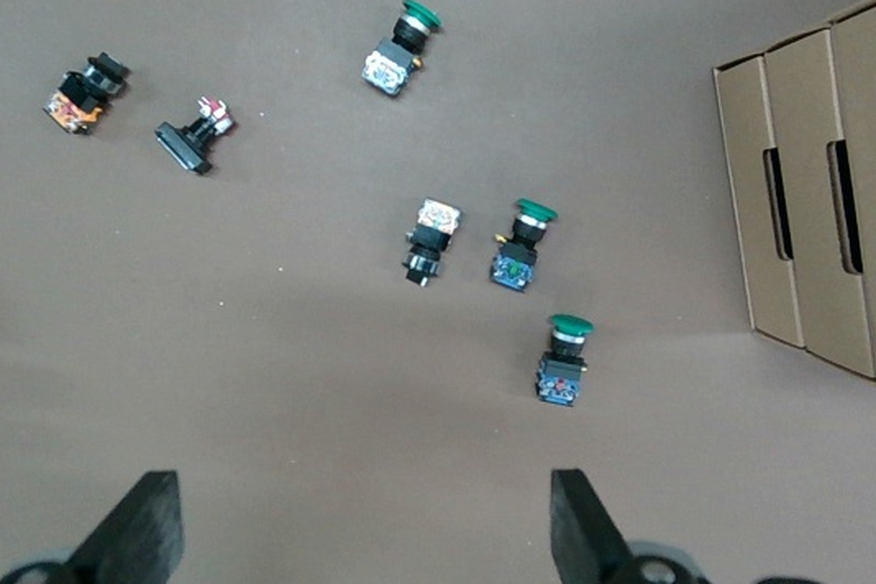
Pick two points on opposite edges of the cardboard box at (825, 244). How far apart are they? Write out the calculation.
True span ≈ 22.9 cm
Edge pixels: (797, 38), (842, 365)
Span in the image = √((842 - 797)² + (365 - 38)²) = 330 px
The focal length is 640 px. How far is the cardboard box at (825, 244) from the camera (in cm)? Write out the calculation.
Distance = focal length · true span / span in the image = 640 · 22.9 / 330 = 44.4 cm
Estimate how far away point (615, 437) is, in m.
0.596
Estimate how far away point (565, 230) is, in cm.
57.8
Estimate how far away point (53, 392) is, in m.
0.628
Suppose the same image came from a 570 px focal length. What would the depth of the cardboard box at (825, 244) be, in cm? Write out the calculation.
Distance = focal length · true span / span in the image = 570 · 22.9 / 330 = 39.6 cm
